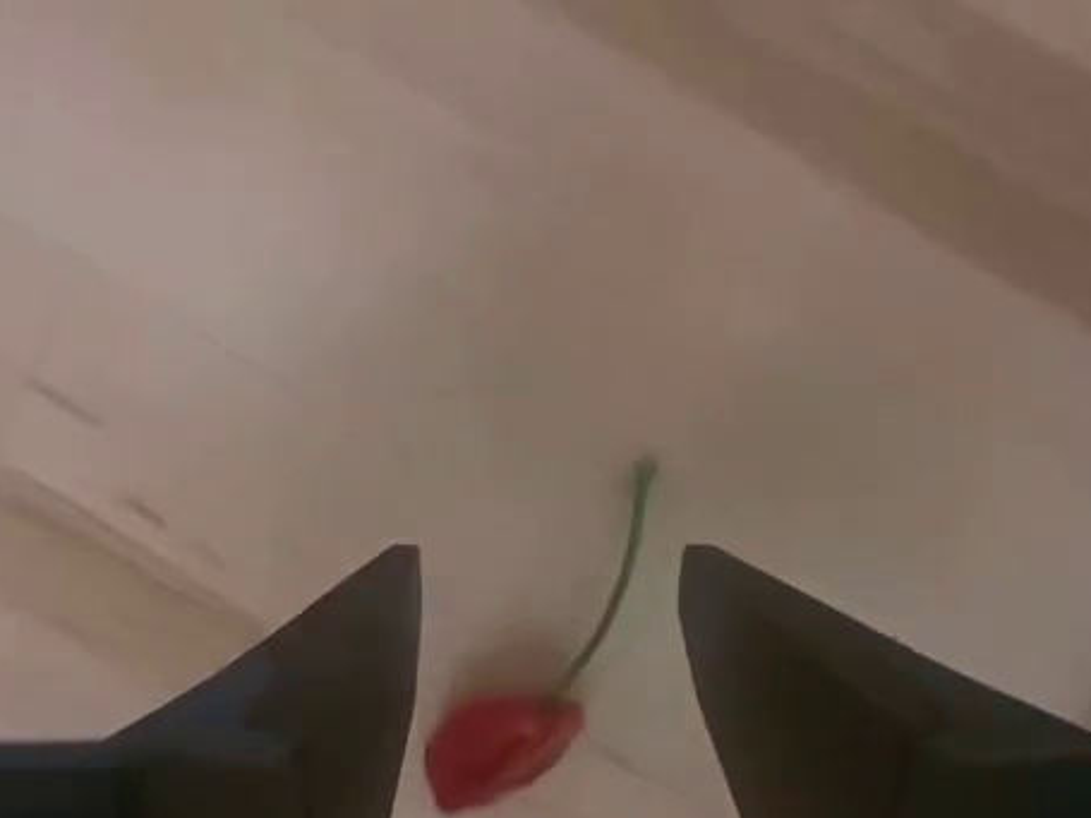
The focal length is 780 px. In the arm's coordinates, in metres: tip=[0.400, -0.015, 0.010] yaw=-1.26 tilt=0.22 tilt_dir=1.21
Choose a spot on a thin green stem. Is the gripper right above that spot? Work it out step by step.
Thin green stem: pixel (646, 468)
Spot straight below the gripper: (572, 522)
Offset right in the picture ~ 0.011 m
Offset up in the picture ~ 0.009 m
Picture right, in the arm's axes = (cos(yaw), sin(yaw)) = (cos(-1.26), sin(-1.26)) = (0.306, -0.952)
Picture up, in the arm's axes = (-sin(yaw), cos(yaw)) = (0.952, 0.306)
Move = offset right * picture right + offset up * picture up = 0.011 * (0.306, -0.952) + 0.009 * (0.952, 0.306) = (0.012, -0.008) m
Goal = tip + move = (0.400, -0.015) + (0.012, -0.008) = (0.412, -0.023) m
Length of the move = sqrt(0.012**2 + (-0.008)**2) = 0.014 m
Lined up (within 0.02 m)? 0.014 < 0.02, so yes
